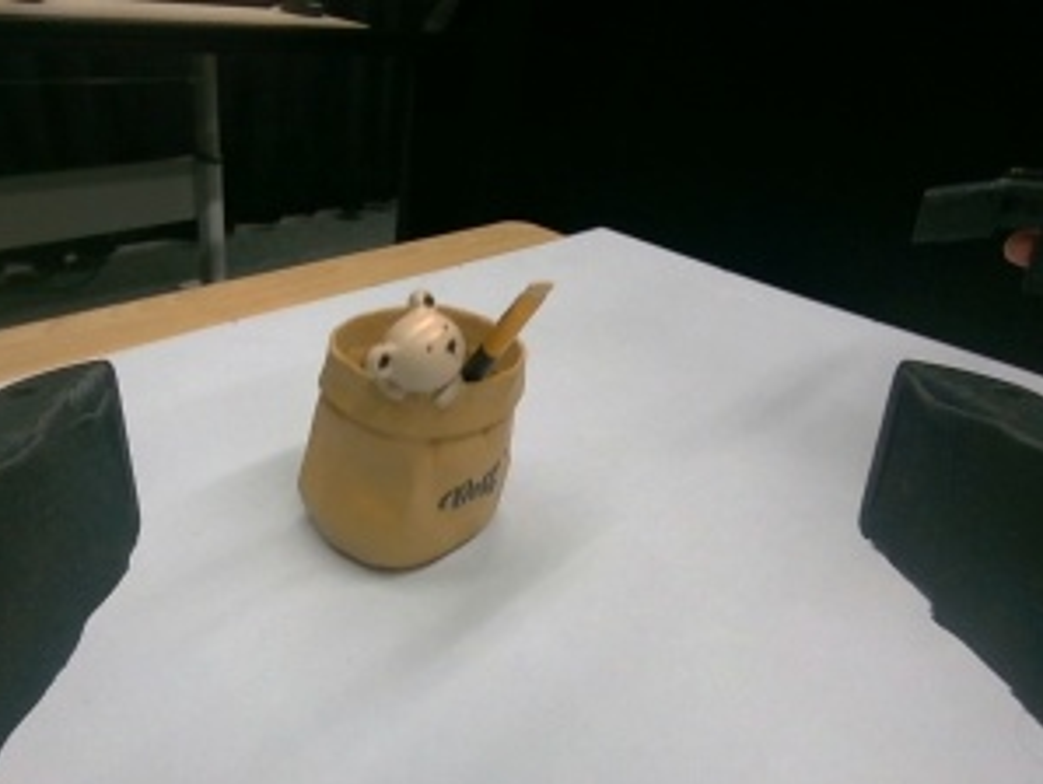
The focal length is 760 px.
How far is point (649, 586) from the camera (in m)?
0.30
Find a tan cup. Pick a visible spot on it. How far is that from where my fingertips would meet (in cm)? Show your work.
Where the fingertips would meet: at (478, 387), depth ≈ 10.8 cm
Tan cup: at (404, 463), depth ≈ 26.6 cm
Forward = object depth - fingertip depth = 26.6 - 10.8 = 15.8 cm
Right of the fingertips ≈ -1.9 cm
Down from the fingertips ≈ 2.0 cm
Straight-line distance = sqrt(forward^2 + right^2 + down^2) = sqrt(15.8^2 + (-1.9)^2 + 2.0^2) = 16.0 cm
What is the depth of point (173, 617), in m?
0.26
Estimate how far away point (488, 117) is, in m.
1.43
